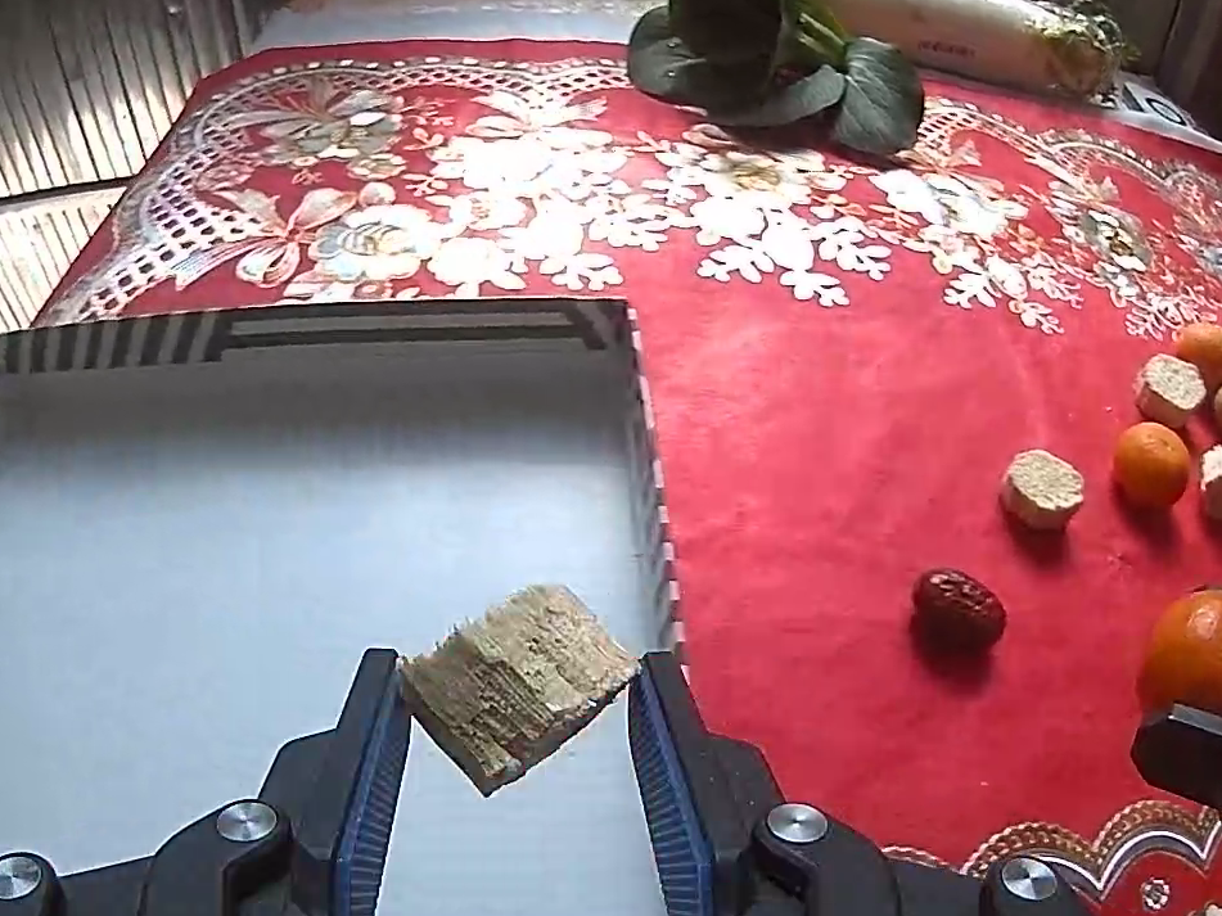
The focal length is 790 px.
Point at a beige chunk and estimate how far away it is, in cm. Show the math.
Position in the image: (522, 678)
Edges: (433, 739), (595, 620)
Span in pixels = √((595 - 433)² + (739 - 620)²) = 201 px
Physical span ≈ 2.8 cm
Distance from the camera = focal length × physical span / span in pixels = 790 × 2.8 / 201 = 11.0 cm
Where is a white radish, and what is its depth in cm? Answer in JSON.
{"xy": [950, 23], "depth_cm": 39.8}
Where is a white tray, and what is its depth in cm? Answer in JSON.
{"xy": [150, 585], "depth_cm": 21.0}
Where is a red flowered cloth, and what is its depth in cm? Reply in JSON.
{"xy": [857, 342], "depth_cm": 27.0}
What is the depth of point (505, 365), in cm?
24.8
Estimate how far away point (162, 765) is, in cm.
17.8
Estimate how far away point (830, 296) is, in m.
0.285
